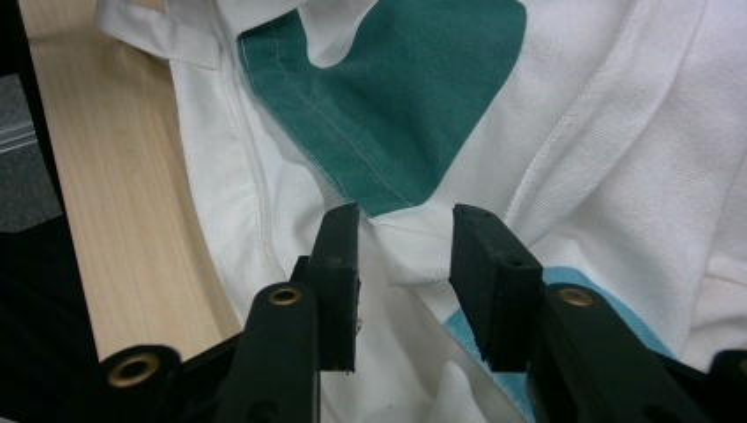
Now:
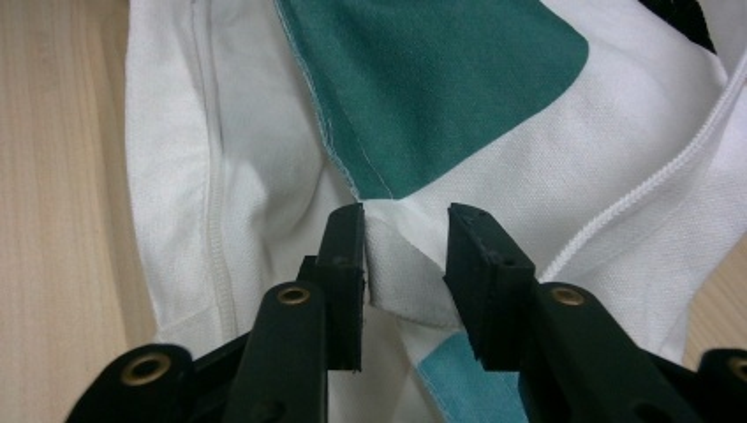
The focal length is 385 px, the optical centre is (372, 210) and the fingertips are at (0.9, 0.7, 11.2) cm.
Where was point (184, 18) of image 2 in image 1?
[216, 86]
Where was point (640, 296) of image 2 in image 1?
[657, 214]
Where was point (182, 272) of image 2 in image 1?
[251, 282]
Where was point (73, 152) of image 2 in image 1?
[160, 213]
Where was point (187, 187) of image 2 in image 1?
[243, 217]
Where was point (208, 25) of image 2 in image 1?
[235, 87]
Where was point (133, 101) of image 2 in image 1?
[191, 162]
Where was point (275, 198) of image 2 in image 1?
[314, 209]
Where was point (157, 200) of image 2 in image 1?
[223, 233]
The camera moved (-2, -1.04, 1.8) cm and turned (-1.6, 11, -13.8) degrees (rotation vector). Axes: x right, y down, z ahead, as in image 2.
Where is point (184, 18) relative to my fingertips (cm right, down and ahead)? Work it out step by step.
Match in image 1: (216, 86)
Lens distortion: small
Corrected for the turn = (216, 86) rotated by (1.6, -11, 13.8) degrees = (161, 14)
Parallax in x = 161 − 184 = -23 px
Pixels from centre = 161 − 372 = -211 px
Depth = (focal length × move right − pixels from centre × move ahead) ÷ parallax = (385 × (-2) − (-211) × 1.8) ÷ (-23) = (-770 − (-379.8)) ÷ (-23) = -390.2 ÷ (-23) = 17.0 cm
Right of the camera ≈ -8.4 cm
Down from the camera ≈ -8.6 cm
Offset = (right, down, depth) − fingertips = (-8.4, -8.6, 17.0) − (0.9, 0.7, 11.2) = (-9.3, -9.3, 5.8) cm
Is that point where the fingertips would close? no
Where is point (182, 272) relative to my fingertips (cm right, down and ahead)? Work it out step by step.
Match in image 1: (251, 282)
Lens distortion: small
Corrected for the turn = (251, 282) rotated by (1.6, -11, 13.8) degrees = (151, 234)
Parallax in y = 234 − 272 = -38 px
Pixels from centre = 234 − 210 = 24 px
Depth = (focal length × move down − pixels from centre × move ahead) ÷ parallax = (385 × (-1.04) − 24 × 1.8) ÷ (-38) = (-400.4 − 43.2) ÷ (-38) = -443.6 ÷ (-38) = 11.7 cm
Right of the camera = (x − centre x) × depth ÷ focal length = (182 − 372) × 11.7 ÷ 385 = -5.8 cm
Down from the camera = (y − centre y) × depth ÷ focal length = (272 − 210) × 11.7 ÷ 385 = 1.9 cm
Offset = (right, down, depth) − fingertips = (-5.8, 1.9, 11.7) − (0.9, 0.7, 11.2) = (-6.7, 1.2, 0.5) cm
Is that point where the fingertips would close? no
